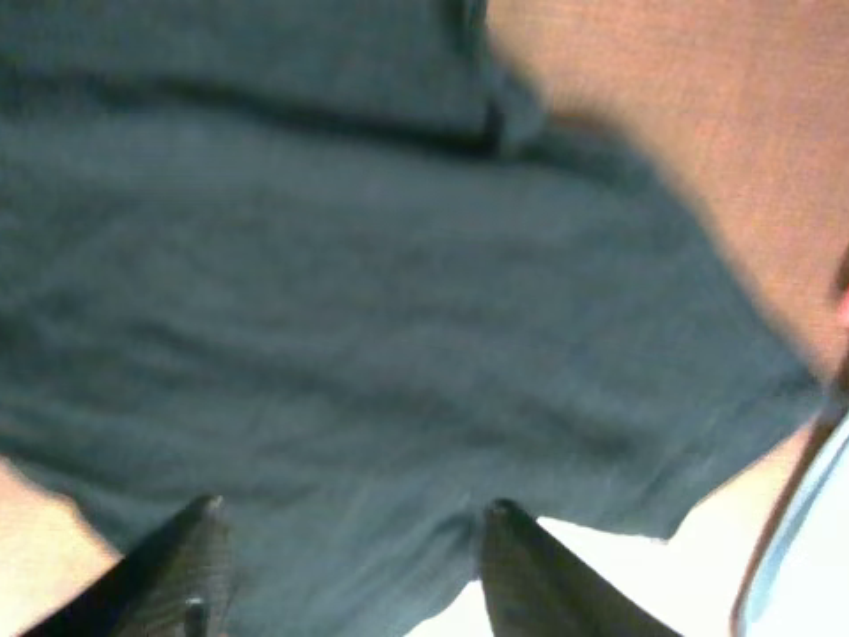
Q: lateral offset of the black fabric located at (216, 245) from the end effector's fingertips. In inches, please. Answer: Probably 2.4 inches to the left.
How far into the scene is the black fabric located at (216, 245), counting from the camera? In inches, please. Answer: Its depth is about 9.9 inches.
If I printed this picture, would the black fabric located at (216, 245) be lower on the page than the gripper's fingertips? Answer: No.
